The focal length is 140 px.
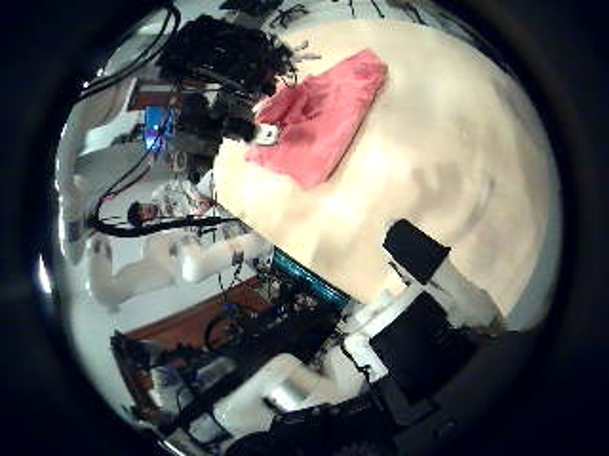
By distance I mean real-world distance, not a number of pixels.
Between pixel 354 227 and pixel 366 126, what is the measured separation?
207 mm

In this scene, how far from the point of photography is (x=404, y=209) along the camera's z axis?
0.223m

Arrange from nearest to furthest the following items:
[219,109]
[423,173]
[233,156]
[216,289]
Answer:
[219,109] < [423,173] < [233,156] < [216,289]

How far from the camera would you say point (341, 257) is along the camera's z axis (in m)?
0.322

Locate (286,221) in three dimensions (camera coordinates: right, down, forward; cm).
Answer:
(-3.8, -0.8, 40.9)

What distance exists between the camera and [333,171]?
294 millimetres

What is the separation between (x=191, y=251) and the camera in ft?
1.125

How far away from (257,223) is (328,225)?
0.273 meters

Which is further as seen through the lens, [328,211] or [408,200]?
[328,211]

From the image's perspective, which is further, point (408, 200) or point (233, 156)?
point (233, 156)

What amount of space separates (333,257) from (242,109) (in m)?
0.339

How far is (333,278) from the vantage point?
0.346m

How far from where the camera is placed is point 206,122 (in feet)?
0.432

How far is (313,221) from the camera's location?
35.3 centimetres

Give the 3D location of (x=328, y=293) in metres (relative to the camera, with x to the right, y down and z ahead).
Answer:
(0.089, 0.217, 0.416)

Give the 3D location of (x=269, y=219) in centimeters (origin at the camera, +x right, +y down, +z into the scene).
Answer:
(-9.8, -1.5, 45.5)

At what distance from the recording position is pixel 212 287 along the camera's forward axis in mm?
1433

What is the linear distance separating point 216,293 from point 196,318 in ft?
1.206

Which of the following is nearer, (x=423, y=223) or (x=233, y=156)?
(x=423, y=223)

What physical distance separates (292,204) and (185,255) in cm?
33.6

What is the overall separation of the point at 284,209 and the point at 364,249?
0.236 metres

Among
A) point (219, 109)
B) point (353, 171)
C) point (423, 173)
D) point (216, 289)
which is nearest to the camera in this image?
point (219, 109)

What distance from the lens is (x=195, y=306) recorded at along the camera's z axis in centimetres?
116.5
